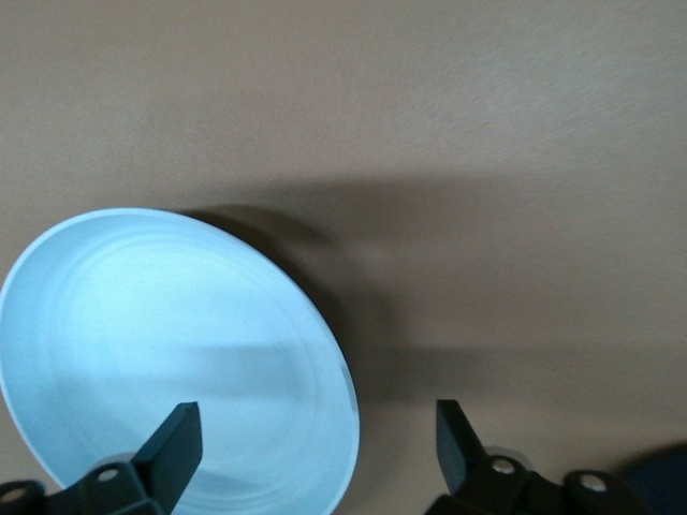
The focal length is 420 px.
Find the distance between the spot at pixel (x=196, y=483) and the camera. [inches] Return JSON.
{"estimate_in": 9.3}
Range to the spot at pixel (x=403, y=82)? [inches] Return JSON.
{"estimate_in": 7.0}
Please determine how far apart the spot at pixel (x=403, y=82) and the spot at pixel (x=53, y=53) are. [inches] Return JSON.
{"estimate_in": 7.1}
